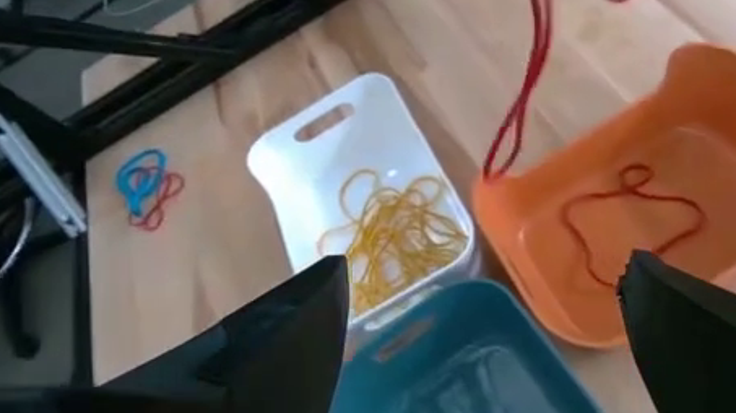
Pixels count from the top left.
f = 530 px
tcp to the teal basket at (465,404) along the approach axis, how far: ~8 inches.
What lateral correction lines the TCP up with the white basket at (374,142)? 3 inches to the left.
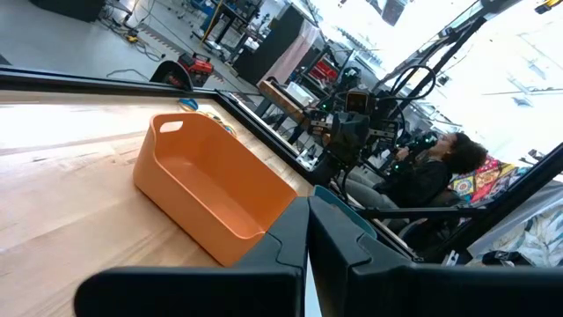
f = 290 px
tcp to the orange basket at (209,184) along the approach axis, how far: ~12 inches.
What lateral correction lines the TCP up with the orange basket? 5 inches to the left.
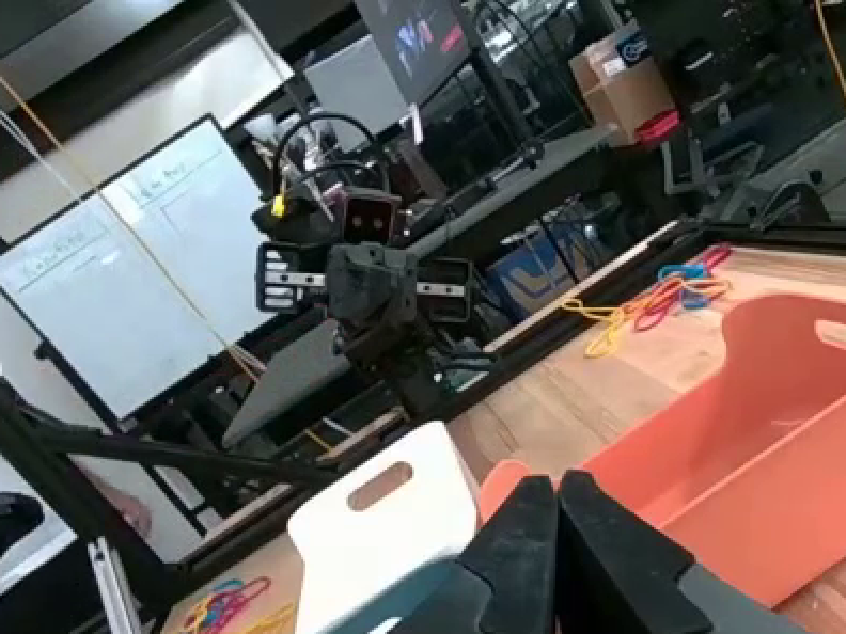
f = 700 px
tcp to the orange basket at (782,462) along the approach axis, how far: ~6 inches.
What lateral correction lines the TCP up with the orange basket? 4 inches to the right.
